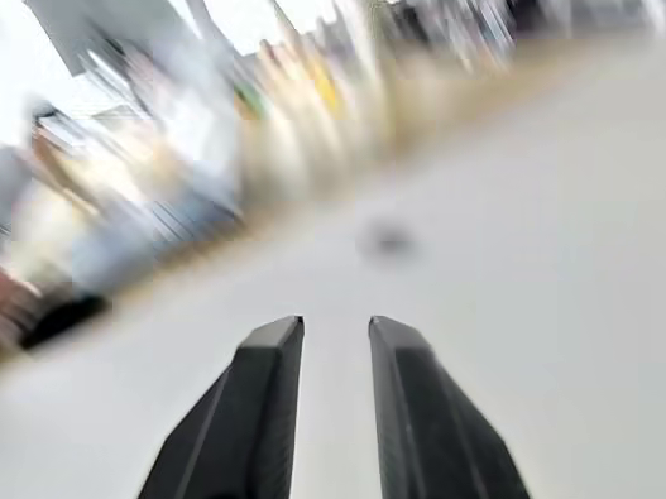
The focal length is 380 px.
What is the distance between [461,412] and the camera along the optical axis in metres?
0.06

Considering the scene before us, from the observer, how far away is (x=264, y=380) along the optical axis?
6.6 centimetres

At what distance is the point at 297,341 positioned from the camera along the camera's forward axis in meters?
0.09

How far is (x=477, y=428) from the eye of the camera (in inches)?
2.39

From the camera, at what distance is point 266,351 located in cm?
7.3

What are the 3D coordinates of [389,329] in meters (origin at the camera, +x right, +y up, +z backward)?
(0.012, -0.017, -0.082)

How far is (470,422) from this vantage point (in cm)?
6.1

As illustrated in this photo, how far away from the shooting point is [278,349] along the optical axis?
0.07m

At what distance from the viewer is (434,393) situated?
0.06m

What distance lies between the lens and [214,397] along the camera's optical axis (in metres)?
0.06
